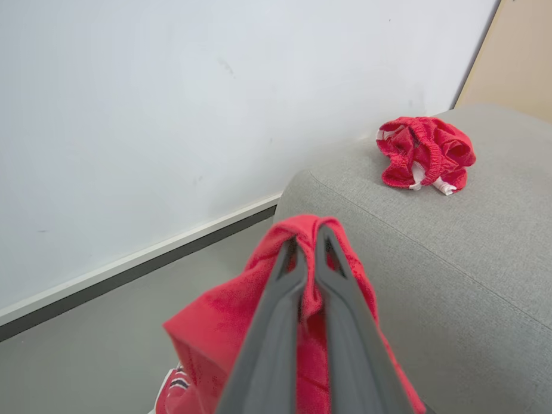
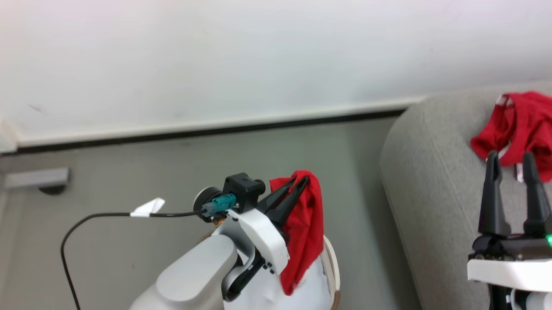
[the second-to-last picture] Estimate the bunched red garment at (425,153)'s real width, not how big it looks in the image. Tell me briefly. 146 mm or so.
